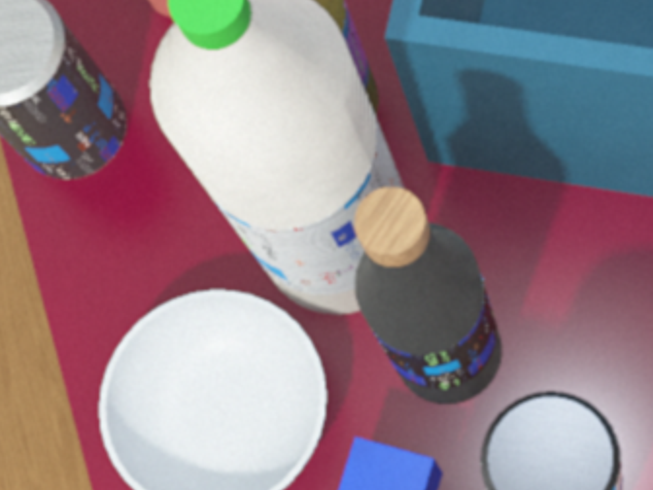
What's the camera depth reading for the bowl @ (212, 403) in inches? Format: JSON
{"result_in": 37.7}
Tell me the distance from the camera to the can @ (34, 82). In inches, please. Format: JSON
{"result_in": 35.5}
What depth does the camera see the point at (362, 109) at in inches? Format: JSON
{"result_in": 30.9}
